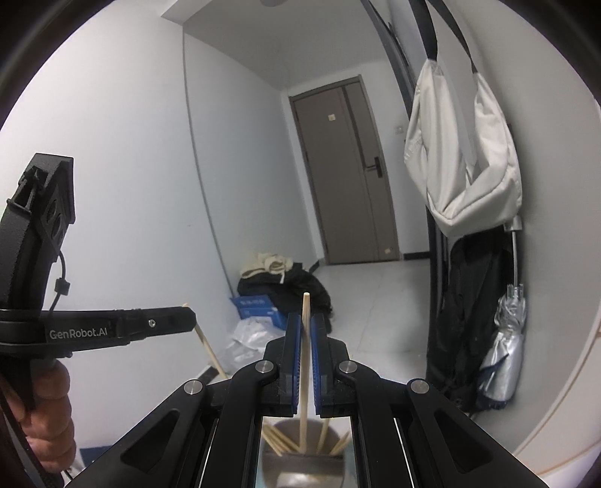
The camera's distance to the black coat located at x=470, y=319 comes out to 0.31 m.
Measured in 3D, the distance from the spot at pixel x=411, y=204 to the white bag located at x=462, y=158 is 2.02 m.
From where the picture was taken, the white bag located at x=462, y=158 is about 0.29 m away.
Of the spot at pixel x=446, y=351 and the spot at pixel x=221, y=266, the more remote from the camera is the spot at pixel x=221, y=266.
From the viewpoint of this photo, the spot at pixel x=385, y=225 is 2.30 m away.
